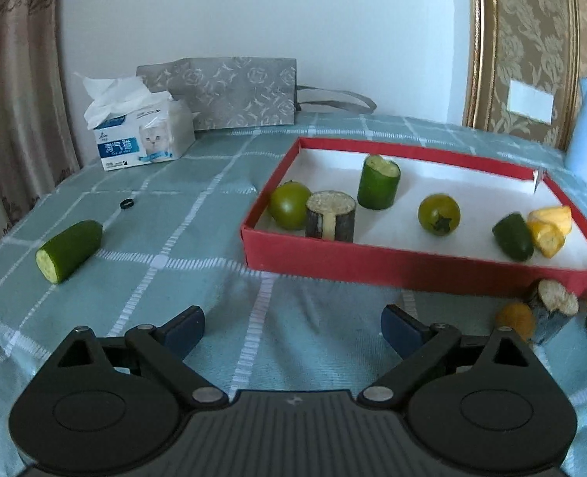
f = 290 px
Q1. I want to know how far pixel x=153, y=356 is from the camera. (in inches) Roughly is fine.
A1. ~3 inches.

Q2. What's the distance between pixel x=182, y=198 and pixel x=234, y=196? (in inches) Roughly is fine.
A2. ~2 inches.

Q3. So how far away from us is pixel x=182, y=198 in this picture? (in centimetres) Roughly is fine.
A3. ~28 centimetres.

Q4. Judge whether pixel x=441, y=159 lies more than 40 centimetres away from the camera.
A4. No.

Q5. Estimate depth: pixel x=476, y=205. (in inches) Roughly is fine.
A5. ~10 inches.

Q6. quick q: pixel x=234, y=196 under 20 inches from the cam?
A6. Yes.

